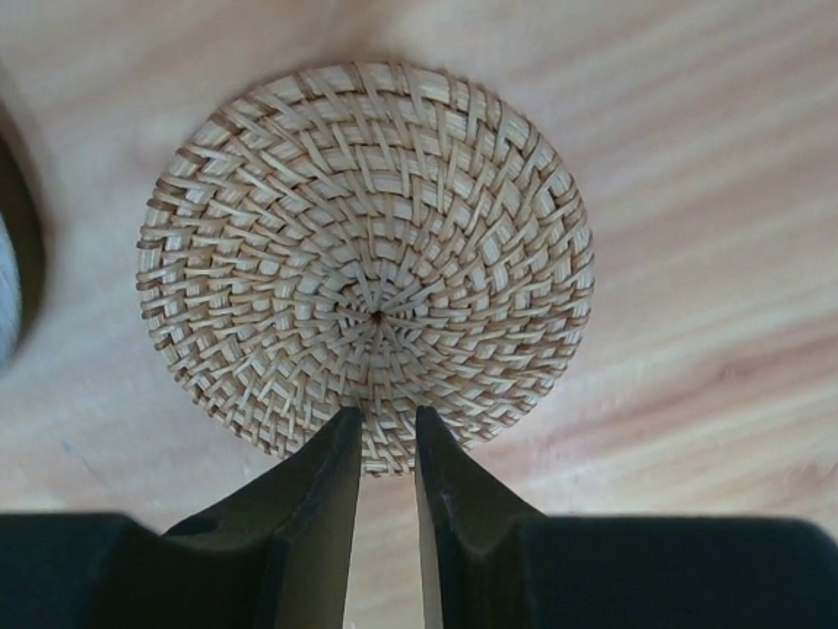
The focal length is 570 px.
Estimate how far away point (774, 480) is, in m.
0.186
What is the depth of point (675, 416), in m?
0.167
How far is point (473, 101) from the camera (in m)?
0.116
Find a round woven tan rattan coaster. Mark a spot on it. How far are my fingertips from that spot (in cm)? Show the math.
Where the fingertips would meet: at (385, 421), depth ≈ 14.9 cm
Round woven tan rattan coaster: at (364, 240), depth ≈ 12.8 cm
Forward = object depth - fingertip depth = 12.8 - 14.9 = -2.1 cm
Right of the fingertips ≈ -0.4 cm
Down from the fingertips ≈ -4.4 cm
Straight-line distance = √(forward² + right² + down²) = √((-2.1)² + (-0.4)² + (-4.4)²) = 4.9 cm
